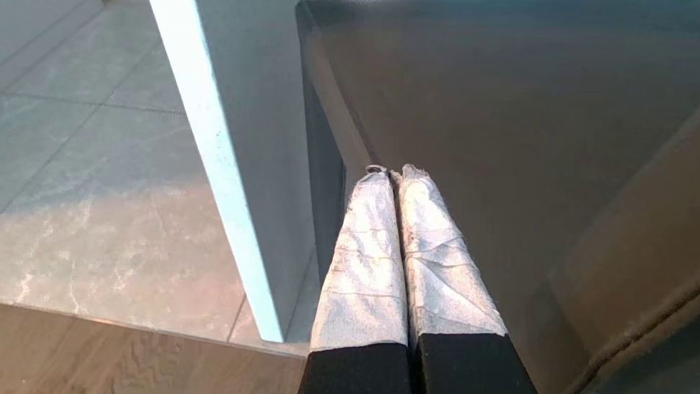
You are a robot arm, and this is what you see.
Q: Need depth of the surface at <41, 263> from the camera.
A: Close to 94.1 centimetres.
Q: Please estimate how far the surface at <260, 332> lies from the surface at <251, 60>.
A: The distance is about 49.3 centimetres.
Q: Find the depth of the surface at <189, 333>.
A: Approximately 83.8 centimetres.
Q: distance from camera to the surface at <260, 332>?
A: Approximately 80.9 centimetres.
